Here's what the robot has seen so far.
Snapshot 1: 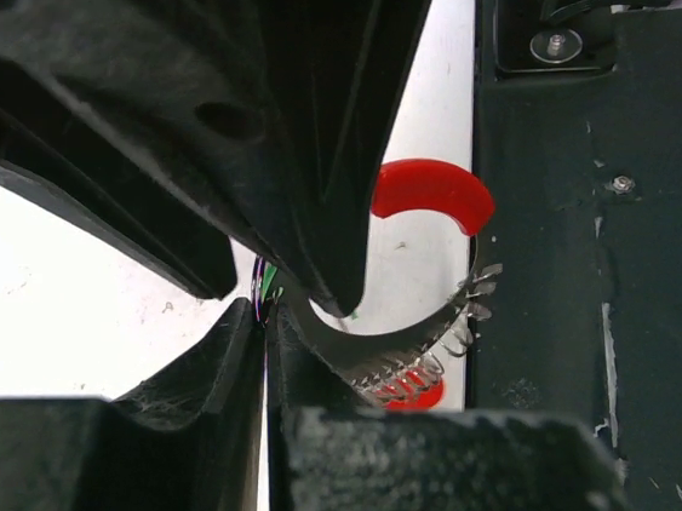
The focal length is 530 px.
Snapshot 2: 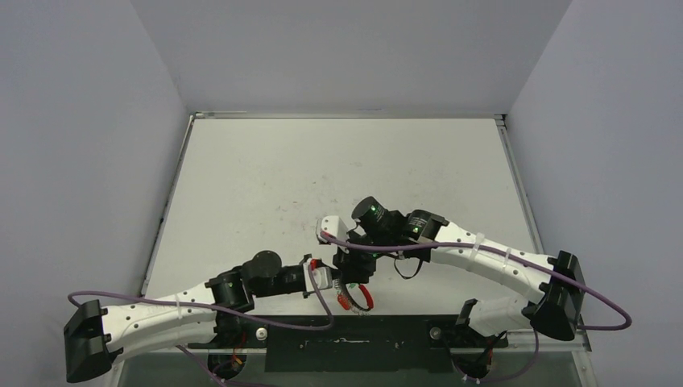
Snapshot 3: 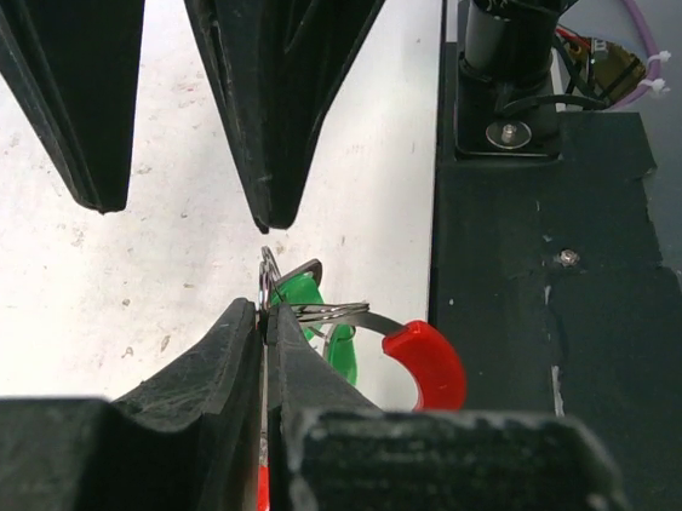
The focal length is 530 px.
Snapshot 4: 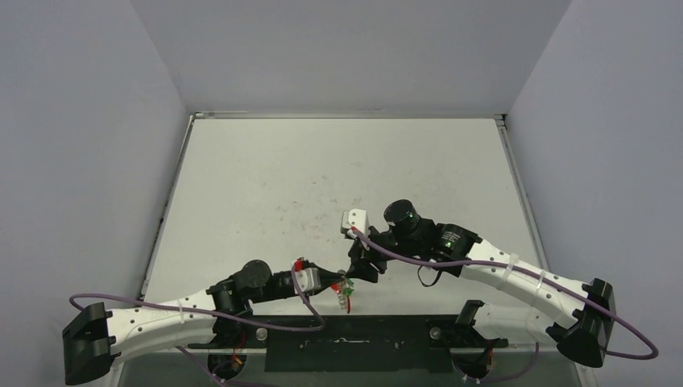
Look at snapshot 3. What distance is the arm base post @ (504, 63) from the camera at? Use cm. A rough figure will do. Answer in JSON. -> {"estimate_cm": 39}
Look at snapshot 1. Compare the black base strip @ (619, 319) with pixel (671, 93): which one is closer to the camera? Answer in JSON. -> {"estimate": "black base strip @ (619, 319)"}
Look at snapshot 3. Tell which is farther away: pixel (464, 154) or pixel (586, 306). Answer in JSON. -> {"estimate": "pixel (464, 154)"}
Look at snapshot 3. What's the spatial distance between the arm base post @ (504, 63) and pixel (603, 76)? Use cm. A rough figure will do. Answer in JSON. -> {"estimate_cm": 9}
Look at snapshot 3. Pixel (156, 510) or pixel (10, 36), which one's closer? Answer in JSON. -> {"estimate": "pixel (156, 510)"}
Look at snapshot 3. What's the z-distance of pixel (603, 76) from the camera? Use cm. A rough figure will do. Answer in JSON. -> {"estimate_cm": 43}
